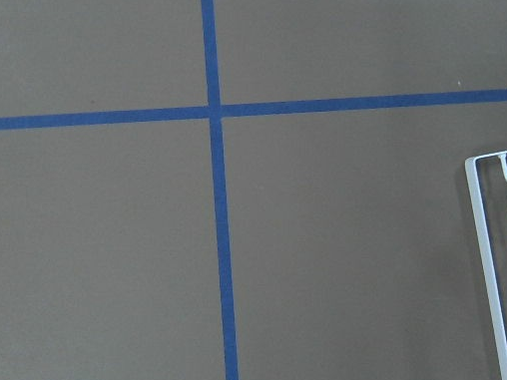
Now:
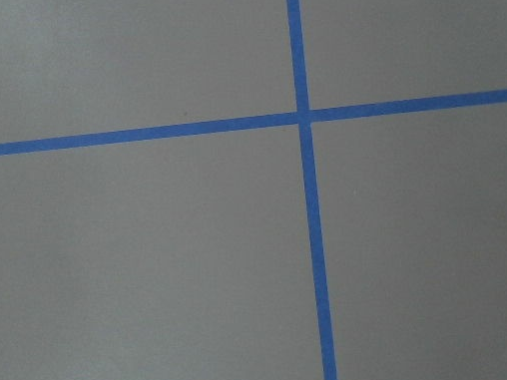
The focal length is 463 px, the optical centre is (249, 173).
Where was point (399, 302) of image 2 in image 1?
[300, 296]
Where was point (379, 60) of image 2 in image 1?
[289, 59]
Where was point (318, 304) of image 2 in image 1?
[222, 298]
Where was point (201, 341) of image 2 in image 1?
[101, 337]
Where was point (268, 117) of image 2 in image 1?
[179, 109]
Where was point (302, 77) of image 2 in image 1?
[214, 71]
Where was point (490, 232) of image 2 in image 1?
[386, 229]
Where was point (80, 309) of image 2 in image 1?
out of view
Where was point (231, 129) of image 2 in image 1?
[139, 120]
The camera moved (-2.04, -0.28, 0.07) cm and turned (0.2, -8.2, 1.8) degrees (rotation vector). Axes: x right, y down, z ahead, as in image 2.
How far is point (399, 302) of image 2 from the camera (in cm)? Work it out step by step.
Match in image 1: (300, 296)
Lens distortion: small
Corrected for the turn = (300, 296) rotated by (-0.2, 8.2, -1.8) degrees = (373, 298)
Parallax in x = 373 - 399 = -26 px
Pixels from centre = 373 - 249 = 124 px
Depth = (focal length * move right - pixels from centre * move ahead) / parallax = (463 * (-2.04) - 124 * 0.07) / (-26) = (-944.52 - 8.68) / (-26) = -953.2 / (-26) = 36.7 cm
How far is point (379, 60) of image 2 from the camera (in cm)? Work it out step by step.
Match in image 1: (289, 59)
Lens distortion: small
Corrected for the turn = (289, 59) rotated by (-0.2, 8.2, -1.8) degrees = (353, 56)
Parallax in x = 353 - 379 = -26 px
Pixels from centre = 353 - 249 = 104 px
Depth = (focal length * move right - pixels from centre * move ahead) / parallax = (463 * (-2.04) - 104 * 0.07) / (-26) = (-944.52 - 7.28) / (-26) = -951.8 / (-26) = 36.6 cm
